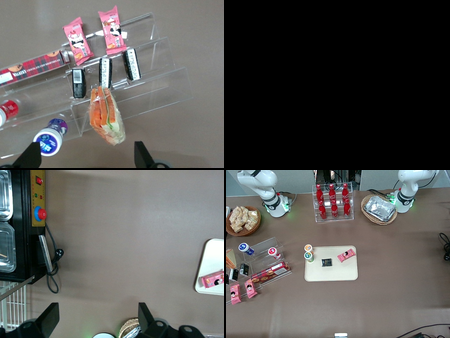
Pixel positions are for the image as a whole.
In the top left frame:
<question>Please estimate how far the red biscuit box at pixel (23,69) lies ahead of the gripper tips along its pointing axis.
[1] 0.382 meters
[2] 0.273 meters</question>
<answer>[2]</answer>
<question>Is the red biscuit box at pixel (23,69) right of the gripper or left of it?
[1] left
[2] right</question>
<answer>[1]</answer>
